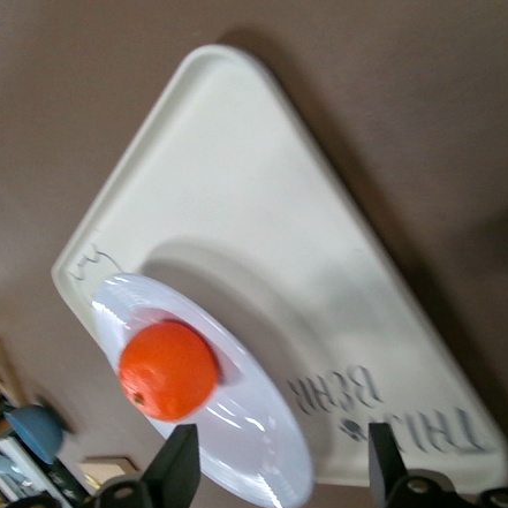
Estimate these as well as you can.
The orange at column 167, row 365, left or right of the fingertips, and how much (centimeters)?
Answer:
left by 8.9
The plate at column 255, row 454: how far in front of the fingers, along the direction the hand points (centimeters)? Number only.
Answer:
19.1
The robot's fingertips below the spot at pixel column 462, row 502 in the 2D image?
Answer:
no
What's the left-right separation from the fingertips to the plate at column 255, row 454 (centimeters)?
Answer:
left by 3.5
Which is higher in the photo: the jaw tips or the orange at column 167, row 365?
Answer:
the orange at column 167, row 365
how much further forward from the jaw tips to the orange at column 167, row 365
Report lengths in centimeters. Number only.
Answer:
14.5
